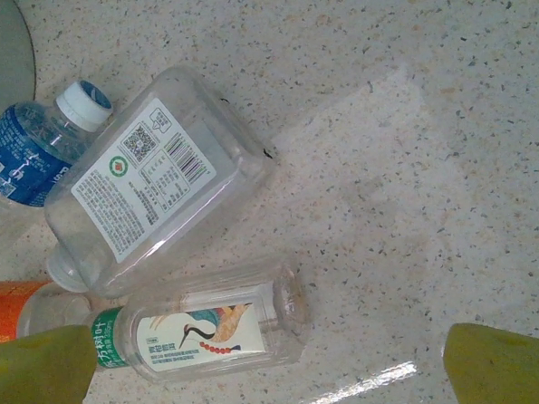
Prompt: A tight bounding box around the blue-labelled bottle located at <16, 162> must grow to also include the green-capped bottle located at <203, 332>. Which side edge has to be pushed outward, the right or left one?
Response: right

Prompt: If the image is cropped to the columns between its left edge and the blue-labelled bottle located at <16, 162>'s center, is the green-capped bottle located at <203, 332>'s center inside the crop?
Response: no

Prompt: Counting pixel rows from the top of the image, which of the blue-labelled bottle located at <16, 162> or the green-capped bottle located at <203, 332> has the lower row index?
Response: the blue-labelled bottle

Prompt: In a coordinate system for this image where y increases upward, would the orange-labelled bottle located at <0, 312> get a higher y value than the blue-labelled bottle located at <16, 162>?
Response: no

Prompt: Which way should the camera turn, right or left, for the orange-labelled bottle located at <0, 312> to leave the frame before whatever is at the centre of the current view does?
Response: right

